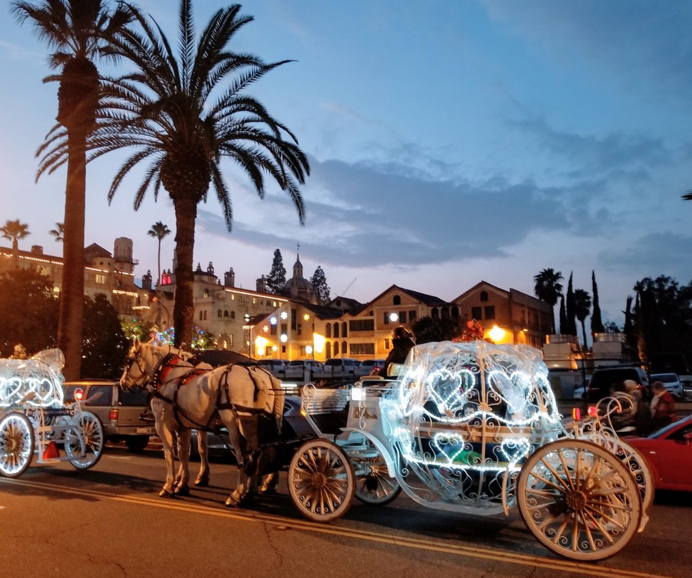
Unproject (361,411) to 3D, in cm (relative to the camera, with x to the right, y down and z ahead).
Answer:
(18, 145, 776)

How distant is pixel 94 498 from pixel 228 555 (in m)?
3.62

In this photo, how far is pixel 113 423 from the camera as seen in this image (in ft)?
47.3

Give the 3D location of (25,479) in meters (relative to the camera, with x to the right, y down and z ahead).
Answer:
(-5.21, 3.09, 10.62)

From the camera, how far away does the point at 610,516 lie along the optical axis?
6.12 meters

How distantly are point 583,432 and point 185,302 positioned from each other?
12161 mm

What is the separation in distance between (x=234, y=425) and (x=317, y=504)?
165 cm

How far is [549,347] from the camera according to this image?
4258 centimetres

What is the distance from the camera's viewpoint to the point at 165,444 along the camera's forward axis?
9.31 metres

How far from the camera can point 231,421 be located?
856 centimetres

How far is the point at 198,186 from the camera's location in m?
17.2

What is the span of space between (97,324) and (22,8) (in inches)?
859

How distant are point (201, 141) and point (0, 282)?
26.8m

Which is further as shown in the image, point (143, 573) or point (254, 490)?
point (254, 490)

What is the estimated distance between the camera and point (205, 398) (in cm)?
890

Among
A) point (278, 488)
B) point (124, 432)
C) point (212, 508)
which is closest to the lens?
point (212, 508)

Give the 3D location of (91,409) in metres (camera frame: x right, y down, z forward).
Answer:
(-5.73, 2.72, 14.68)

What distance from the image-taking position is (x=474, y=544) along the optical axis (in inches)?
263

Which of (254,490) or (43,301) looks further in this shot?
(43,301)

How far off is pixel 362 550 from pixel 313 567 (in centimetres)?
71

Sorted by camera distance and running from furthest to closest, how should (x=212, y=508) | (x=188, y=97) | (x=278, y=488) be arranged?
(x=188, y=97) → (x=278, y=488) → (x=212, y=508)

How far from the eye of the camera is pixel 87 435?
11447 millimetres

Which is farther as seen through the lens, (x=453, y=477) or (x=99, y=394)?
(x=99, y=394)
